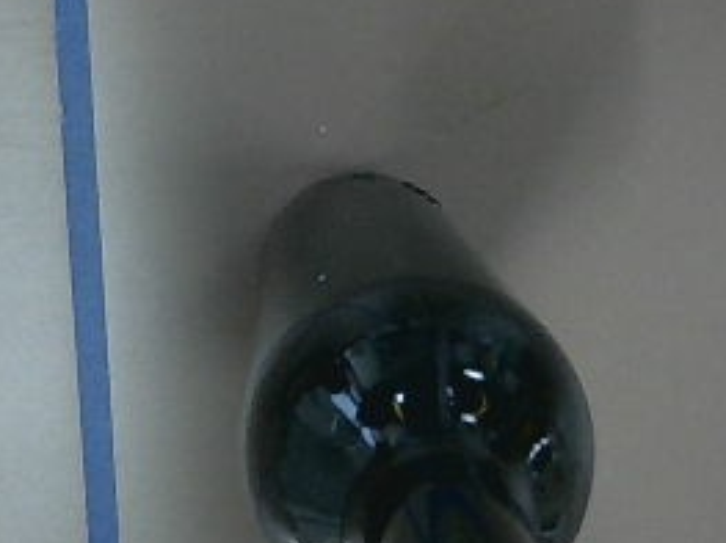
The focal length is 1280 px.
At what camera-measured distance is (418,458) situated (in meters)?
0.231

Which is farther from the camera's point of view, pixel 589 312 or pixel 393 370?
pixel 589 312

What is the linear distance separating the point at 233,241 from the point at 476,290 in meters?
0.151

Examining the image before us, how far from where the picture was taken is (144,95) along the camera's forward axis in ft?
1.275

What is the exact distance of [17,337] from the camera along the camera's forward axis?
1.327 feet

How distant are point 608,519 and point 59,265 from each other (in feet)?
0.654

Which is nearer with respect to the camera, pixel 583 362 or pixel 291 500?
pixel 291 500

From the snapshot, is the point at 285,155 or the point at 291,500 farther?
the point at 285,155

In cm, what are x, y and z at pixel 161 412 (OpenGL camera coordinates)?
(-6.5, -4.5, -41.4)

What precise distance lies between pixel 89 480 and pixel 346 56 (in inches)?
6.30

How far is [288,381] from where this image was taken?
0.259 meters

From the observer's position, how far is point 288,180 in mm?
399

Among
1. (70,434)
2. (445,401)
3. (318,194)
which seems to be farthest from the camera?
(70,434)

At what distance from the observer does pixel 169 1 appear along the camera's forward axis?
38.2 cm

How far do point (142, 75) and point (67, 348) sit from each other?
0.296 ft

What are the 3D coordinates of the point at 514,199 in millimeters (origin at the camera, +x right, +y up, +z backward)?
(48, 23, -406)

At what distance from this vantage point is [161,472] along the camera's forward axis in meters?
0.420

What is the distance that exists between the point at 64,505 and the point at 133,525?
2.3cm

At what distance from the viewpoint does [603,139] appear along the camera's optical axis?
1.324 feet

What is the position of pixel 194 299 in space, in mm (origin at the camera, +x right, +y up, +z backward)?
(-53, -9, -406)

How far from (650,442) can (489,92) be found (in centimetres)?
13.0

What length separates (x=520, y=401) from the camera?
0.249 metres

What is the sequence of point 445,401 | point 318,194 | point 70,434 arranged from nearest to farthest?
point 445,401 < point 318,194 < point 70,434
